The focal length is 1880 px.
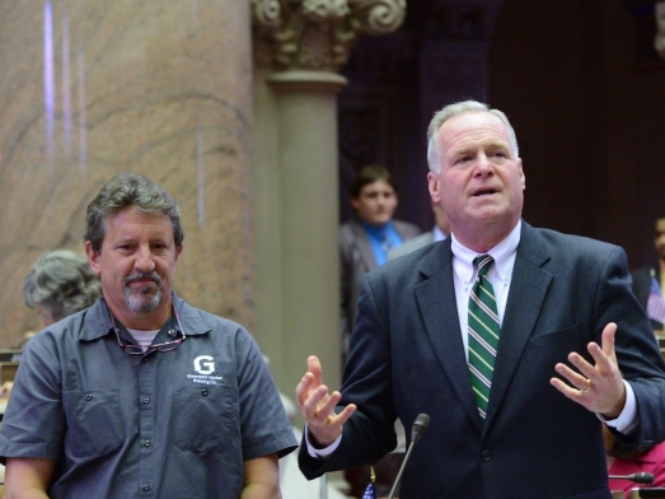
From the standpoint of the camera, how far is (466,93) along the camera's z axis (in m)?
13.9

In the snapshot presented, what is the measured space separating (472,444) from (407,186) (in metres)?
10.8

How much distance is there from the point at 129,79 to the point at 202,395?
398 centimetres

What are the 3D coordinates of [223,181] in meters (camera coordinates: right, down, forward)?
(-0.43, -0.27, 7.36)

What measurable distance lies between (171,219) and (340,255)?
5.75 meters

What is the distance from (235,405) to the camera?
3.44 metres

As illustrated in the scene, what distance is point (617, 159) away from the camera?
1480 centimetres

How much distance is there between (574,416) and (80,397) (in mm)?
883

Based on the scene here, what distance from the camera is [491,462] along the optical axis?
125 inches

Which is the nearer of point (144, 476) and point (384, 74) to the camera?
point (144, 476)

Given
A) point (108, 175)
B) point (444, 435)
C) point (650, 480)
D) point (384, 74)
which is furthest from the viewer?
point (384, 74)

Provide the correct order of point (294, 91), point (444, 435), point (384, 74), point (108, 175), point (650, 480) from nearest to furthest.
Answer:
point (444, 435)
point (650, 480)
point (108, 175)
point (294, 91)
point (384, 74)

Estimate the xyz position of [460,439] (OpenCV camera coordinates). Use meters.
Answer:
(0.22, 0.32, 3.19)

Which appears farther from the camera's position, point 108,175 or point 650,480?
point 108,175

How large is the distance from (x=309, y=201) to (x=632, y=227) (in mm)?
6199

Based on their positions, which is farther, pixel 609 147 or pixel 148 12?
pixel 609 147

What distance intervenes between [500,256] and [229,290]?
4.16 m

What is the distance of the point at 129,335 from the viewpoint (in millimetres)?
3452

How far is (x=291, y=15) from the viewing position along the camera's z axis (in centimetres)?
890

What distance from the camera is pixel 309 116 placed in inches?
360

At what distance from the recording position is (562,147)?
1491cm

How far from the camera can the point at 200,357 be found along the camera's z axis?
345 cm

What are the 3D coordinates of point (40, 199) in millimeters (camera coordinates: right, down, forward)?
(-1137, -195, 7310)
